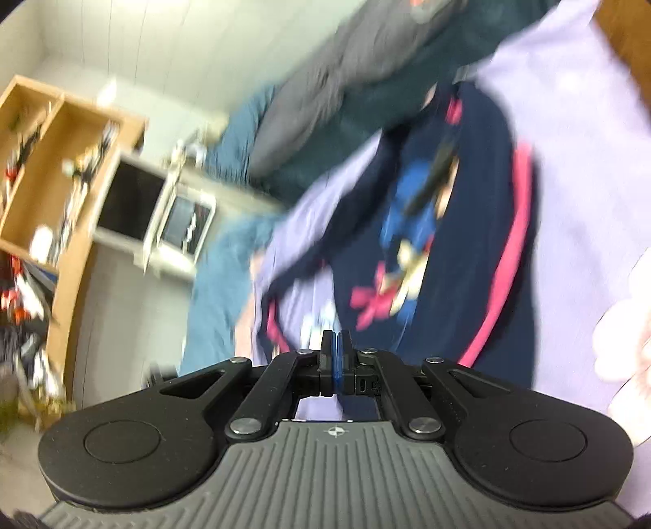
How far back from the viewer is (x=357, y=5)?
957 millimetres

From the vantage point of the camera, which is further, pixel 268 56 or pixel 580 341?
pixel 268 56

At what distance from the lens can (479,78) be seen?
342mm

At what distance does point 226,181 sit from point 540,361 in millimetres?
1090

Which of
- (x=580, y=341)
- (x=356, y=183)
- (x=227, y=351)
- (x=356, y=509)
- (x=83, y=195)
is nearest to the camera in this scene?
(x=356, y=509)

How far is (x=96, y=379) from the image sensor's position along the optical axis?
1.016 m

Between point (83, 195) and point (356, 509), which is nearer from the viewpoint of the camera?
point (356, 509)

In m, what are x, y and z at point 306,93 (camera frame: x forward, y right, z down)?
(0.964, -0.093, -0.610)

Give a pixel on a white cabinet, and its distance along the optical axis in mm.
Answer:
(163, 220), 984 mm

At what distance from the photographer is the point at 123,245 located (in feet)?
3.110

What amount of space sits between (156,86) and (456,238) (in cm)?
217.0

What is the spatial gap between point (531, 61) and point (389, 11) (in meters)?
0.533

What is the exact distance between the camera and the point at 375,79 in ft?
2.290

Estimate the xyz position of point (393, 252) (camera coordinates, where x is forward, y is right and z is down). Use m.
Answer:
(0.391, 0.079, -0.015)

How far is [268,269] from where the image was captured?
26.57 inches

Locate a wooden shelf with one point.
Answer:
(53, 171)

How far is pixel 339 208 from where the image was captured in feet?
1.410

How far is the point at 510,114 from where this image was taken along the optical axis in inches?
11.39

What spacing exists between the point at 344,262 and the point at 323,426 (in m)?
0.408

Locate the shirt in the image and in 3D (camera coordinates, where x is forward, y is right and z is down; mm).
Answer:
[460, 252], at (304, 136, -12)
